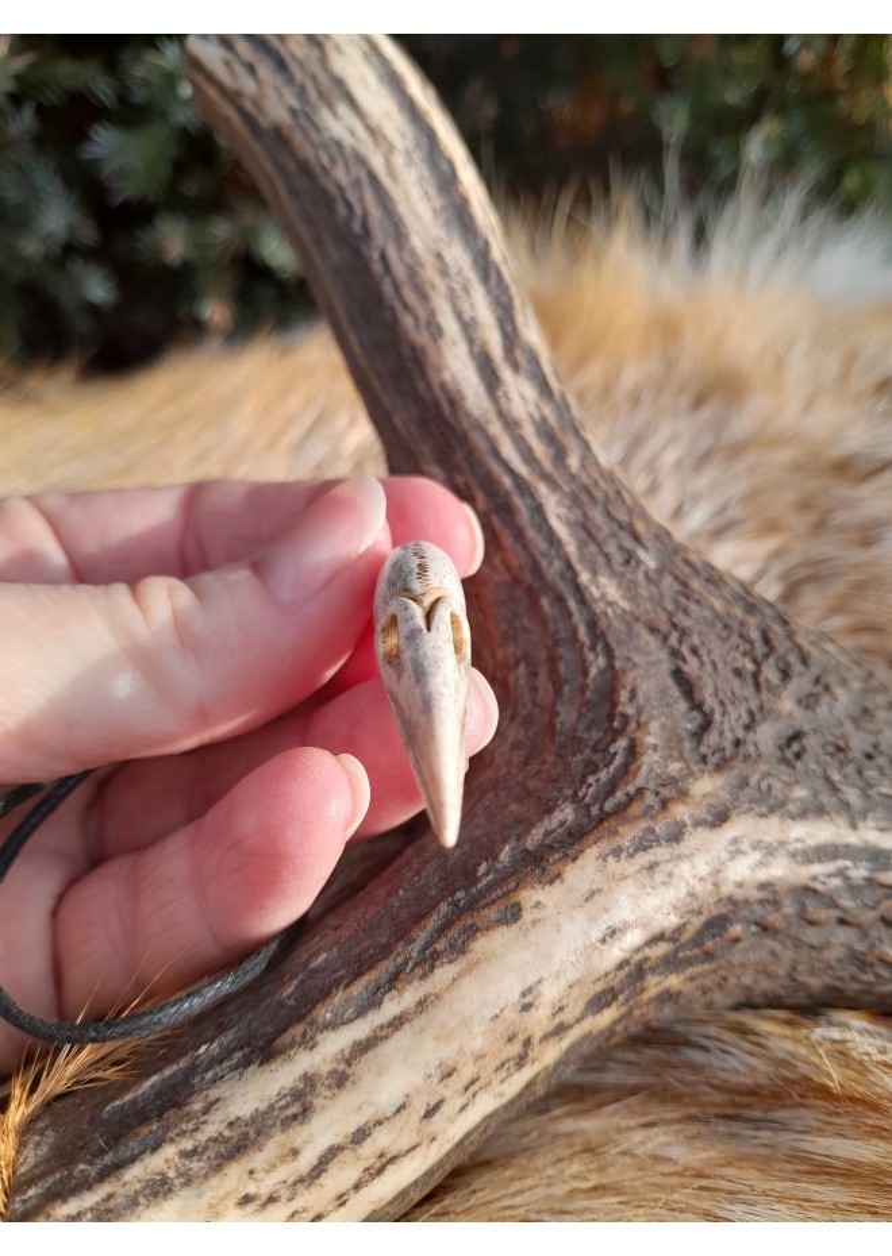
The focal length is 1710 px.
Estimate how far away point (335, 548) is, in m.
0.209
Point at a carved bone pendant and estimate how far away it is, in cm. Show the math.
Location: (426, 673)
Opposite edges: (412, 543), (448, 846)
Apparent size = √((448 - 412)² + (846 - 543)²) = 305 px
Physical size ≈ 3.3 cm
Distance = focal length × physical size / apparent size = 1710 × 3.3 / 305 = 18.5 cm
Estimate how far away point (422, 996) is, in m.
0.191
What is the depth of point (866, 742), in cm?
21.2
